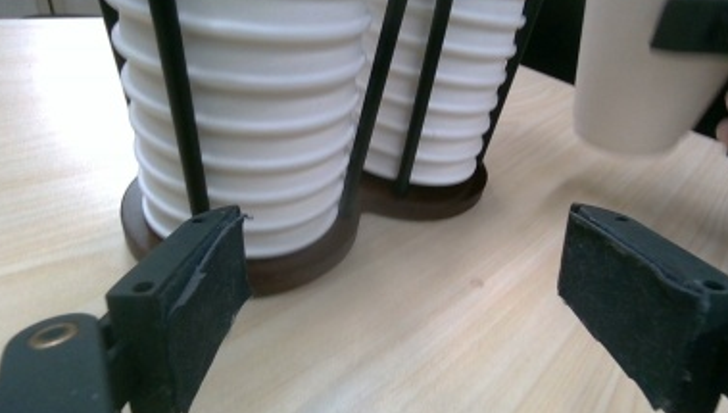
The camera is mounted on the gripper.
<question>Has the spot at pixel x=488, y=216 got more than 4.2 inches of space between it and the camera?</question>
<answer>Yes.</answer>
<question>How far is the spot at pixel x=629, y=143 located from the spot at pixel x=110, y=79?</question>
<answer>13.7 inches.</answer>
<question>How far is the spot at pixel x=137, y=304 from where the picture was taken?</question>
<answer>2.5 inches.</answer>
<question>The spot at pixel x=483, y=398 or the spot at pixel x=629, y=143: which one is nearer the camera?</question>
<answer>The spot at pixel x=483, y=398.</answer>
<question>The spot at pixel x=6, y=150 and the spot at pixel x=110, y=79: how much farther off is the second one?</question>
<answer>3.5 inches.</answer>
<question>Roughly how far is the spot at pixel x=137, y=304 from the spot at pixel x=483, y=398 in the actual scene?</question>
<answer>4.9 inches.</answer>
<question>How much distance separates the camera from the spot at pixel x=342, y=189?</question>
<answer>7.3 inches.</answer>
